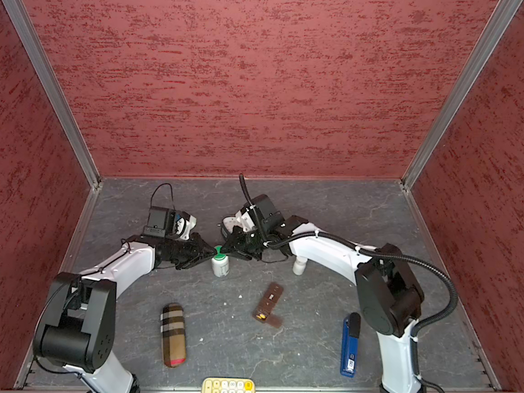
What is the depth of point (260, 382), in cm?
80.5
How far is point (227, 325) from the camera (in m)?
0.893
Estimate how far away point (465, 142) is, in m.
0.971
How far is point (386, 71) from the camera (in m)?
0.939
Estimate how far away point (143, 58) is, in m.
0.915
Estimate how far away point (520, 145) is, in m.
0.779
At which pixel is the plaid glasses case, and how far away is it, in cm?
(173, 315), 87.4 cm
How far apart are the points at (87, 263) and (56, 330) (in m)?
0.587
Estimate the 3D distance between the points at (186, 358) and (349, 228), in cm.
65.1
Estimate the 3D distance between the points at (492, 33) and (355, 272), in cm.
77.4
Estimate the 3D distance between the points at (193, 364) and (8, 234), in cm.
56.1
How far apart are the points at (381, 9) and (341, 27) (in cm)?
9.8
